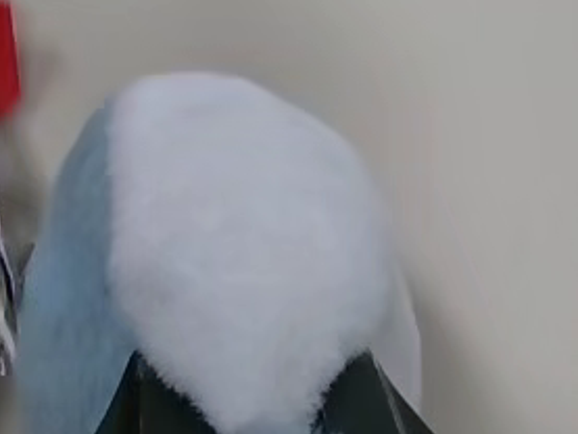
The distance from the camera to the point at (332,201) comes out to 9.4cm.
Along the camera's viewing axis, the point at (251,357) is 7.2cm out.
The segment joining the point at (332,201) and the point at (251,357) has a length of 2.7cm.
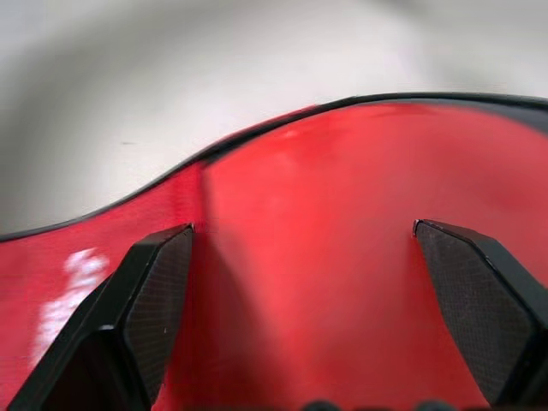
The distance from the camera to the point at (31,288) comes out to 10.9cm.
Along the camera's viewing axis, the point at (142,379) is 6.5cm out.
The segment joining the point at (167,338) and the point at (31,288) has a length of 6.3cm.
